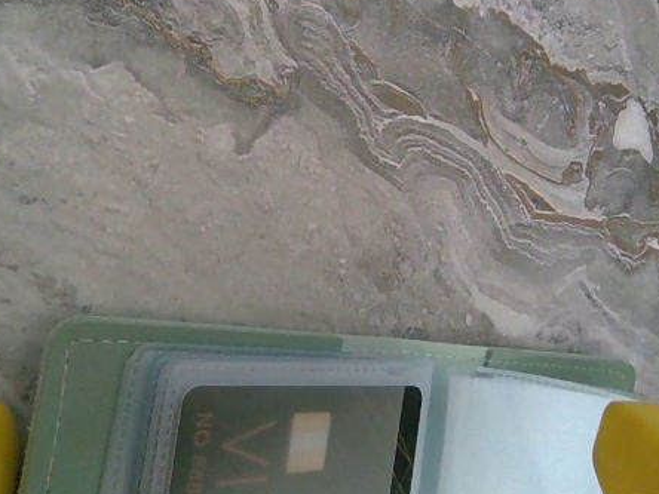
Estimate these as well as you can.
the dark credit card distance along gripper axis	0.8 centimetres.
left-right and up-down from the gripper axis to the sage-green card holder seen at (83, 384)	Left by 3.6 centimetres, then up by 0.6 centimetres.
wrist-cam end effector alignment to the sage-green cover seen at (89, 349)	Left by 3.6 centimetres, then up by 1.0 centimetres.
